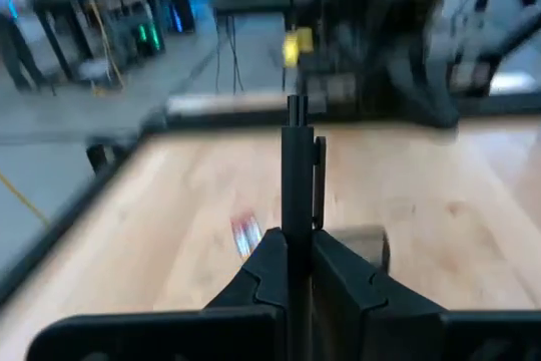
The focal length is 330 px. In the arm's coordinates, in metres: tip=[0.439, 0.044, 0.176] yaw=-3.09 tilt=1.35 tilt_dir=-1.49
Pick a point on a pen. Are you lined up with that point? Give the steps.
Pen: pixel (296, 192)
Where the gripper would land, going straight down: (298, 240)
Error right in the picture ~ 0.001 m
Error up in the picture ~ 0.001 m
Picture right, in the arm's axes = (cos(yaw), sin(yaw)) = (cos(-3.09), sin(-3.09)) = (-0.999, -0.052)
Picture up, in the arm's axes = (-sin(yaw), cos(yaw)) = (0.052, -0.999)
Move = error right * picture right + error up * picture up = 0.001 * (-0.999, -0.052) + 0.001 * (0.052, -0.999) = (-0.001, -0.001) m
New position = tip + move = (0.439, 0.044) + (-0.001, -0.001) = (0.438, 0.043) m
Length of the move = sqrt((-0.001)**2 + (-0.001)**2) = 0.001 m
Lined up (within 0.02 m)? 0.001 < 0.02, so yes
